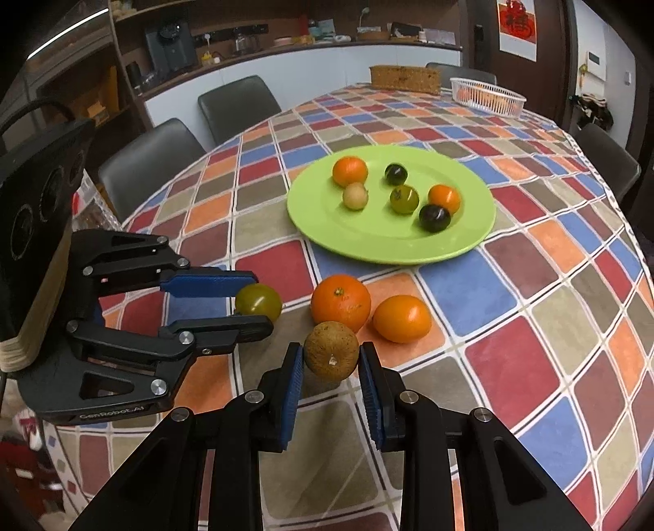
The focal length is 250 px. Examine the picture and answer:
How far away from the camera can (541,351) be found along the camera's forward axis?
13.6cm

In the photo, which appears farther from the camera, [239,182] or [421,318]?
[239,182]

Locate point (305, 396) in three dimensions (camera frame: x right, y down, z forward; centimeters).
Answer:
(-1.6, 7.4, 15.0)

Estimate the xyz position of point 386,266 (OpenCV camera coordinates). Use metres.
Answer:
(0.046, -0.012, 0.204)

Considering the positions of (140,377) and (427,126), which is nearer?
(140,377)

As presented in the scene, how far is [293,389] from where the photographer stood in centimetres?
8.8

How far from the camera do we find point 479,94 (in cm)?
49.7

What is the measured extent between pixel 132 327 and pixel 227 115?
1.010 m

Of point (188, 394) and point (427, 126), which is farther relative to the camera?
point (427, 126)

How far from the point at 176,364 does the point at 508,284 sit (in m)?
0.237

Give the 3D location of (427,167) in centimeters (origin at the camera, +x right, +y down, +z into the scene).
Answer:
(12.2, -14.4, 27.9)

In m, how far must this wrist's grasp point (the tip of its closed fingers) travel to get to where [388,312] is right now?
0.045

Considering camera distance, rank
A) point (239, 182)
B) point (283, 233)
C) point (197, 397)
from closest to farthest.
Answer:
point (197, 397) → point (283, 233) → point (239, 182)

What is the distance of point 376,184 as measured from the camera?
0.274 m

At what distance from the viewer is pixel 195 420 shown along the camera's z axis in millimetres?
65

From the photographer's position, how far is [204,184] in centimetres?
37.1

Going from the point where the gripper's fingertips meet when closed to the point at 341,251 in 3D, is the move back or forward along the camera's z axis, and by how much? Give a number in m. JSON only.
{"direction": "forward", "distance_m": 0.067}

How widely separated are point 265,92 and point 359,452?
52.04 inches

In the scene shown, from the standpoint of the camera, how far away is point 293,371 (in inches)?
3.69

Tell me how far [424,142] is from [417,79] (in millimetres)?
558

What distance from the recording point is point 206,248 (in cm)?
25.6

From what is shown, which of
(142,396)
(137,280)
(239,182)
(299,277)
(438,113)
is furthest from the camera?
(438,113)

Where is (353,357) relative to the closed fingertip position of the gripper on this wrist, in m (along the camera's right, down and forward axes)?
(0.009, -0.003, -0.020)

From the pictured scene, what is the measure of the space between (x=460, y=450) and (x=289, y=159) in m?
0.411

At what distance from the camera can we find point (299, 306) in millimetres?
193

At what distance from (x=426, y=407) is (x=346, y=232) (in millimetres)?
172

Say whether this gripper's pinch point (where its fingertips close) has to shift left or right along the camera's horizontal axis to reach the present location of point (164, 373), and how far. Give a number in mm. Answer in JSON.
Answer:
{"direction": "left", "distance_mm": 70}
